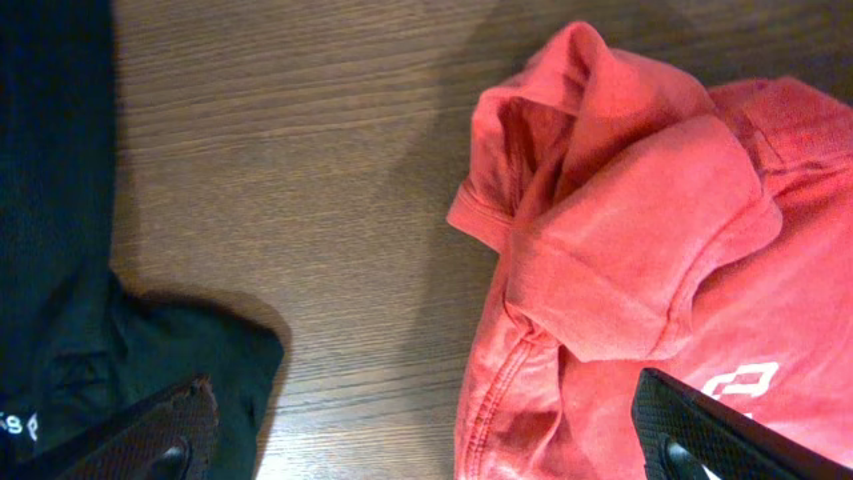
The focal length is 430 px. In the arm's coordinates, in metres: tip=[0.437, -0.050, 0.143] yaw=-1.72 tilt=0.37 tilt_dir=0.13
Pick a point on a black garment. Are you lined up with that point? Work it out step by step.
Black garment: at (96, 351)
Going straight down, the gripper lands at: (454, 274)
Gap right in the picture ≈ -0.207 m
Gap up in the picture ≈ -0.048 m
Picture right, in the arm's axes = (cos(yaw), sin(yaw)) = (cos(-1.72), sin(-1.72)) = (-0.149, -0.989)
Picture up, in the arm's axes = (-sin(yaw), cos(yaw)) = (0.989, -0.149)
Move = gap right * picture right + gap up * picture up = -0.207 * (-0.149, -0.989) + (-0.048) * (0.989, -0.149) = (-0.017, 0.212) m
New position = tip + move = (0.437, -0.050) + (-0.017, 0.212) = (0.420, 0.162) m
Distance to move = sqrt((-0.017)^2 + 0.212^2) = 0.213 m
Lined up (within 0.02 m)? 0.213 >= 0.02, so no
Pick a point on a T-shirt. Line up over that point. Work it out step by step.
T-shirt: at (656, 195)
Going straight down, the gripper lands at: (454, 274)
Gap right in the picture ≈ 0.081 m
Gap up in the picture ≈ 0.046 m
Picture right, in the arm's axes = (cos(yaw), sin(yaw)) = (cos(-1.72), sin(-1.72)) = (-0.149, -0.989)
Picture up, in the arm's axes = (-sin(yaw), cos(yaw)) = (0.989, -0.149)
Move = gap right * picture right + gap up * picture up = 0.081 * (-0.149, -0.989) + 0.046 * (0.989, -0.149) = (0.033, -0.087) m
New position = tip + move = (0.437, -0.050) + (0.033, -0.087) = (0.470, -0.137) m
Distance to move = sqrt(0.033^2 + (-0.087)^2) = 0.093 m
Lined up before the move (within 0.02 m)? 0.093 >= 0.02, so no
